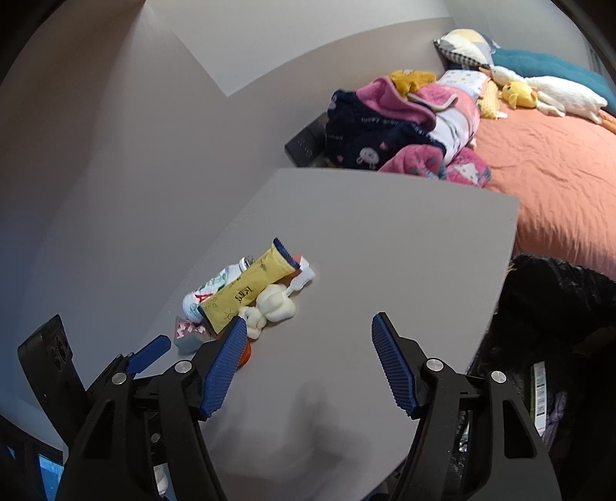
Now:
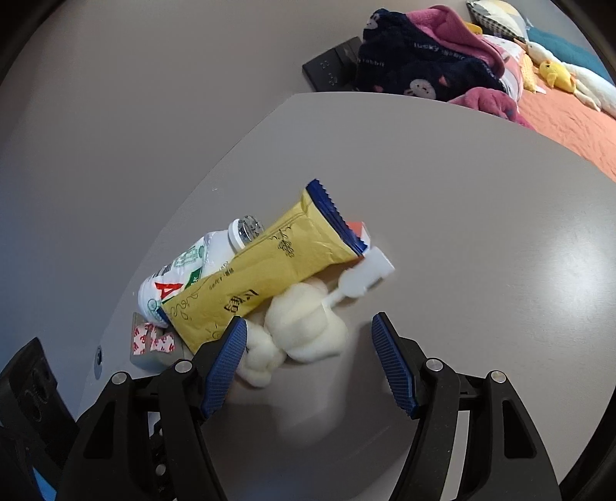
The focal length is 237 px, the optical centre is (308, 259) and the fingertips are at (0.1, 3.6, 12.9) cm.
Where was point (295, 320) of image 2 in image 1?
[267, 297]
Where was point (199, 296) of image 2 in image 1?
[223, 293]
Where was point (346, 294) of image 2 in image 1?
[294, 289]
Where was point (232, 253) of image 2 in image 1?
[240, 272]
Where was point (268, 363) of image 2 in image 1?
[257, 322]
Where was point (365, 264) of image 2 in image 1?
[302, 274]
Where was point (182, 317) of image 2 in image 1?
[212, 306]
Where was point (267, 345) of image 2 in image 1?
[256, 312]
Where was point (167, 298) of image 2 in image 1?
[203, 301]
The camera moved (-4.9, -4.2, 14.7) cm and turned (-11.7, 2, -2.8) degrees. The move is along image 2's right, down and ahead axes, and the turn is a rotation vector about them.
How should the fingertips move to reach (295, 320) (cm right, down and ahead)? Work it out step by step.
Same point in image 1: (267, 297)
Lens distortion: small
Corrected for the turn = (267, 297) rotated by (11.7, -2, 2.8) degrees = (258, 246)
Disparity in y = 246 - 320 = -74 px
Pixels from centre = 246 - 259 = -13 px
Depth = (focal length · move down - pixels from centre · move ahead) / disparity = (237 · (-4.2) - (-13) · 14.7) / (-74) = (-995.4 - (-191.1)) / (-74) = -804.3 / (-74) = 10.9 cm
Right of the camera = (x - centre x) · depth / focal length = (295 - 308) · 10.9 / 237 = -0.6 cm
Down from the camera = (y - centre y) · depth / focal length = (320 - 259) · 10.9 / 237 = 2.8 cm
From the fingertips = (right, down, depth) - fingertips = (-0.6, 2.8, 10.9) - (0.1, 3.6, 12.9) = (-0.7, -0.8, -2.0) cm
Is that point where the fingertips would close? maybe
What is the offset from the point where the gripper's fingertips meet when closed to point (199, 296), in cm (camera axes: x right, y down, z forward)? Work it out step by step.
Same point in image 1: (223, 293)
Lens distortion: small
Corrected for the turn = (223, 293) rotated by (11.7, -2, 2.8) degrees = (214, 240)
Disparity in y = 240 - 296 = -56 px
Pixels from centre = 240 - 259 = -19 px
Depth = (focal length · move down - pixels from centre · move ahead) / disparity = (237 · (-4.2) - (-19) · 14.7) / (-56) = (-995.4 - (-279.3)) / (-56) = -716.1 / (-56) = 12.8 cm
Right of the camera ≈ -6.5 cm
Down from the camera ≈ 2.2 cm
From the fingertips = (right, down, depth) - fingertips = (-6.5, 2.2, 12.8) - (0.1, 3.6, 12.9) = (-6.6, -1.4, -0.1) cm
Is that point where the fingertips would close? no
